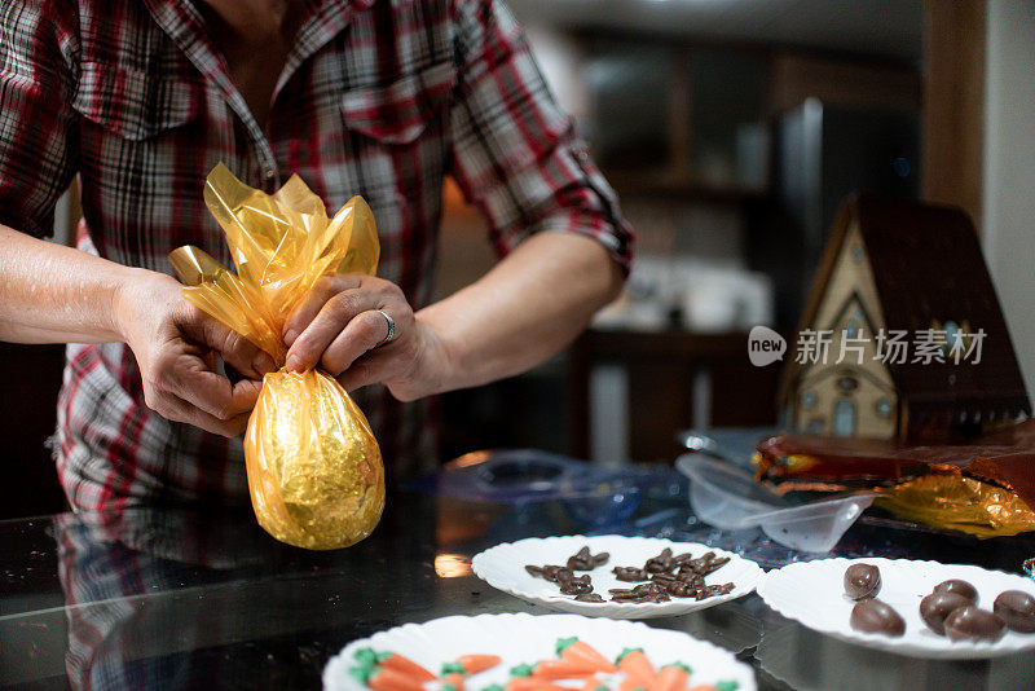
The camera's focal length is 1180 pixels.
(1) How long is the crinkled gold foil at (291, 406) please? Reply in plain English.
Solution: 10.2 inches or so.
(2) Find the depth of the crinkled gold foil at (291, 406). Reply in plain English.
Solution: Roughly 32.4 inches from the viewpoint.
